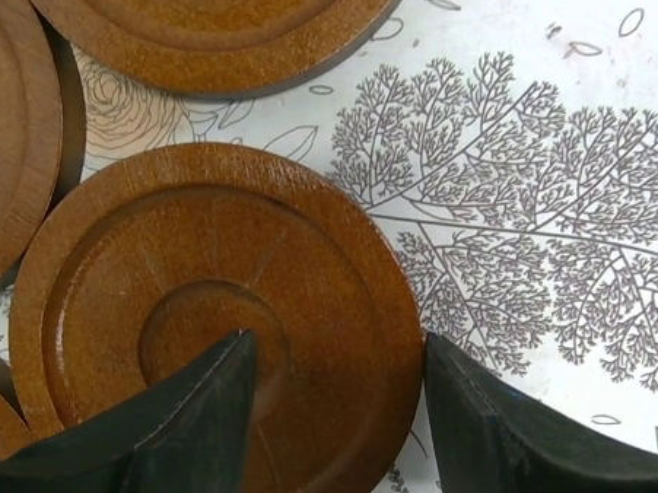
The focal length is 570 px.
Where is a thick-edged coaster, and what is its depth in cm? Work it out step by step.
Pixel: (186, 244)
Endpoints: (42, 226), (406, 437)
Size in the image = √((406 - 42)² + (437 - 226)²) = 421 px
Real size ≈ 10.7 cm
Distance = focal length · real size / size in the image = 570 · 10.7 / 421 = 14.5 cm
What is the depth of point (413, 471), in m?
0.16
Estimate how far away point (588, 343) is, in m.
0.15
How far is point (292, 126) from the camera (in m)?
0.15
